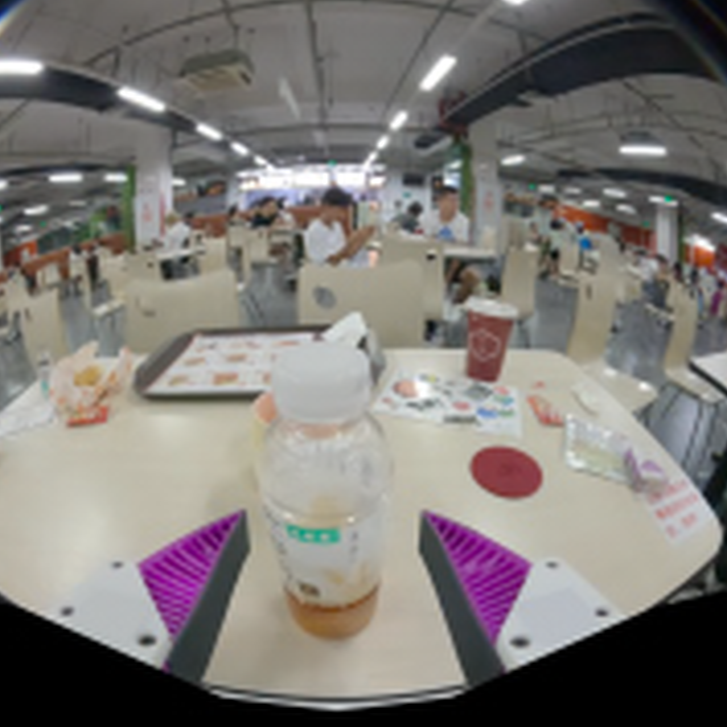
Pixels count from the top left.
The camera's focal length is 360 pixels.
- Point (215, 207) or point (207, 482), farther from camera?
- point (215, 207)
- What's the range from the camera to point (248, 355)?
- 64.8 cm
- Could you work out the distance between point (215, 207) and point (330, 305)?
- 765.5 cm
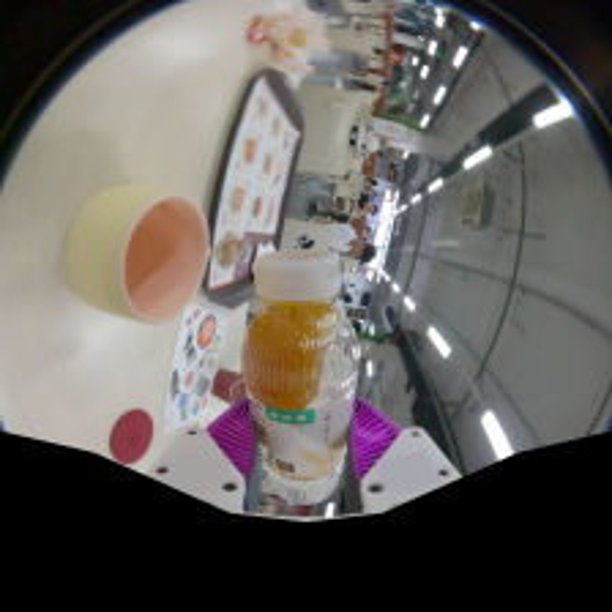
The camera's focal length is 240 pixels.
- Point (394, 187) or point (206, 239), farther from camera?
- point (394, 187)
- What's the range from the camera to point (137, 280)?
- 17.2 cm
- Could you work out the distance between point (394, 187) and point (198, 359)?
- 812.9 cm
